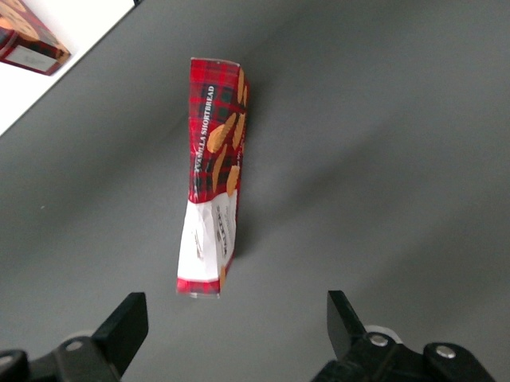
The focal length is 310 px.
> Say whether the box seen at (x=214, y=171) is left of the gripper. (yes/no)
yes
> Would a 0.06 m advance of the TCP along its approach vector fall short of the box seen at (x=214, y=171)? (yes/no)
yes
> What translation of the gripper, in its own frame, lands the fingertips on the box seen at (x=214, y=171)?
left: 0.027 m, then up: 0.053 m, then forward: 0.137 m
